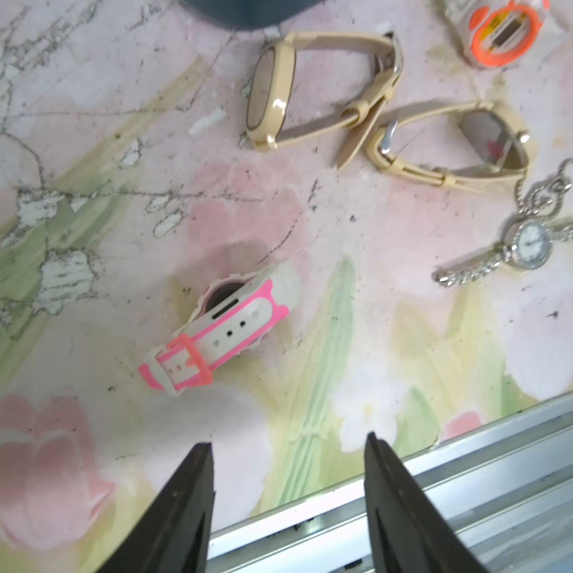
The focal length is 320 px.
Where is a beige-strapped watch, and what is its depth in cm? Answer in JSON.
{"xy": [492, 126], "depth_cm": 14.6}
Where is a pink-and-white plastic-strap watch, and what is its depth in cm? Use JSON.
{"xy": [228, 323], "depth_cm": 11.5}
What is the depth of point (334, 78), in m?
0.155
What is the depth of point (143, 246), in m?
0.142
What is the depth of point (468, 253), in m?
0.172
